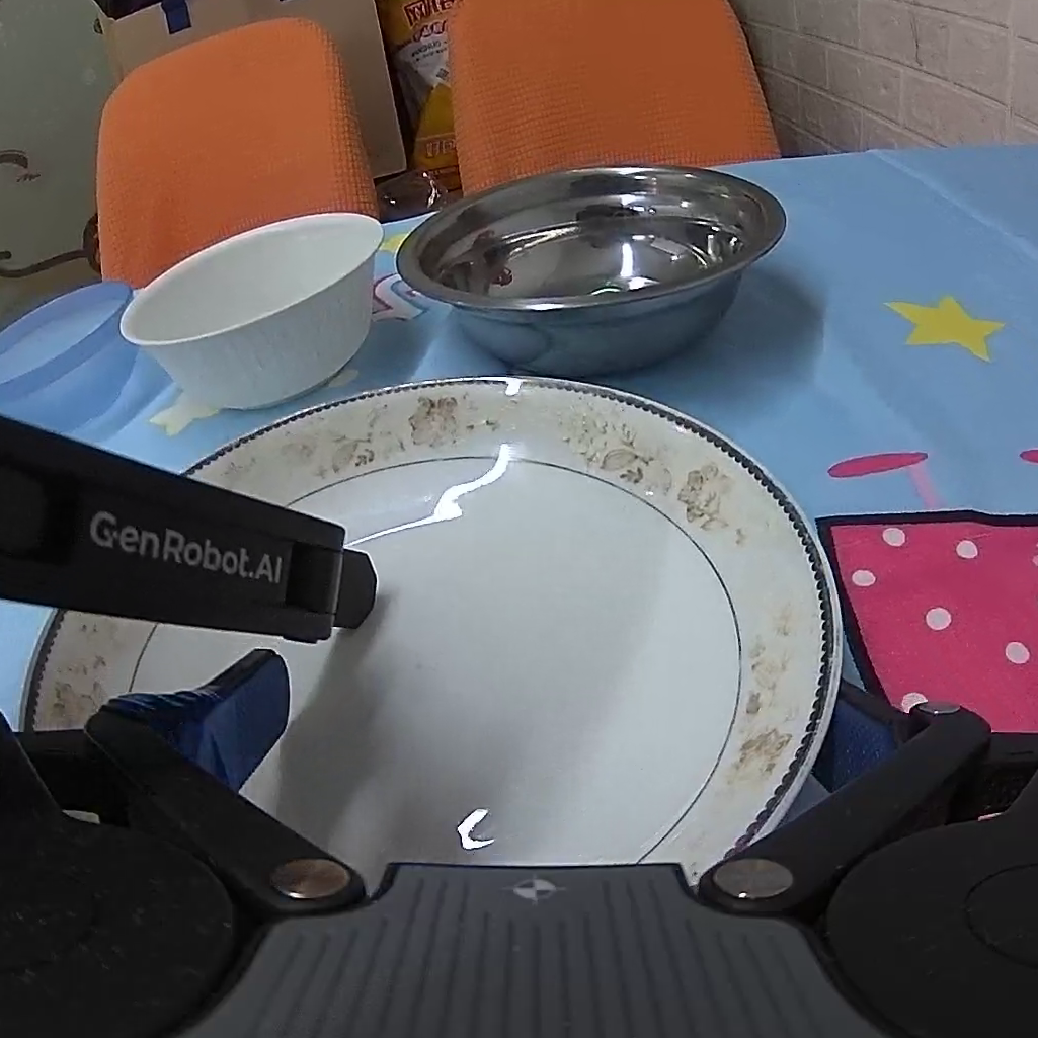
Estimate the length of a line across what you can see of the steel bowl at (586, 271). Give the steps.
Physical size ~ 12.0 cm
Edge pixels: (427, 297), (776, 243)
Apparent size = sqrt((776 - 427)**2 + (297 - 243)**2) = 353 px
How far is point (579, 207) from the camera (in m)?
0.323
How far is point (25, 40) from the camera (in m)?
1.044
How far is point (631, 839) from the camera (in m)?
0.119
